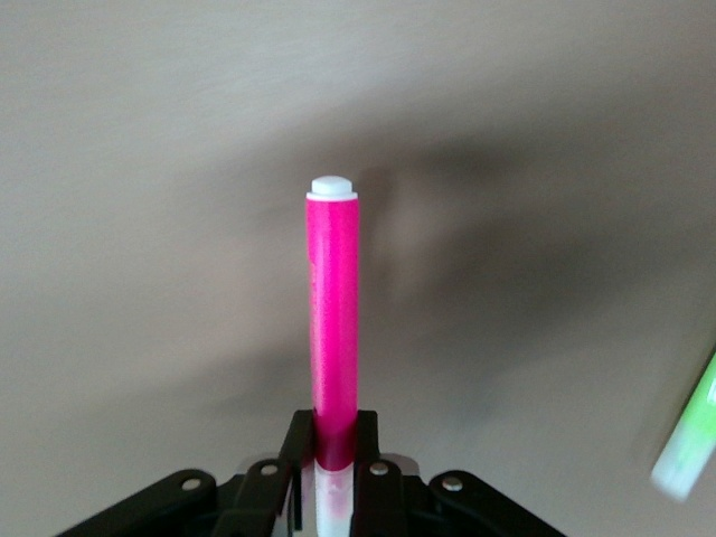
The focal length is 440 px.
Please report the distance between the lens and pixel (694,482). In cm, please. 21.2
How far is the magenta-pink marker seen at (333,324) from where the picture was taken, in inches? 5.1
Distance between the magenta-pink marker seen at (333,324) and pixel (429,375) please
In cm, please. 7.2
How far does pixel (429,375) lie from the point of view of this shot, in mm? 183
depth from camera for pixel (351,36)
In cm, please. 13.3
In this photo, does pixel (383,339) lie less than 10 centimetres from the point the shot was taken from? No.
